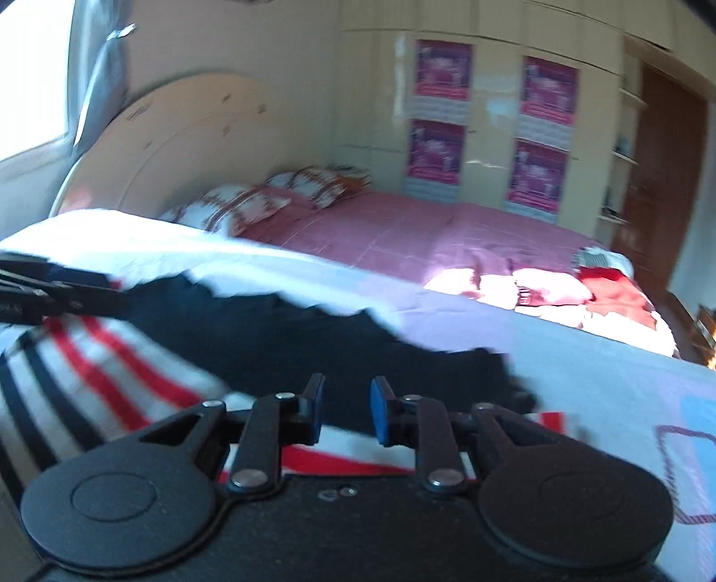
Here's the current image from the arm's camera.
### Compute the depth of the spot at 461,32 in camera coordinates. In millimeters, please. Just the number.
1651

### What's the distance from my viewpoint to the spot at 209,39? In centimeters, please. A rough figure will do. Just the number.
108

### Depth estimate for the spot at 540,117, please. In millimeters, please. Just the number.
1768

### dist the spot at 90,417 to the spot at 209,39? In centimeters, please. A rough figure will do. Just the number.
168

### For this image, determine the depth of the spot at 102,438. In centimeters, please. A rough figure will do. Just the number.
16

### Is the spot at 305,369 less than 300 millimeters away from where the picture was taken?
yes

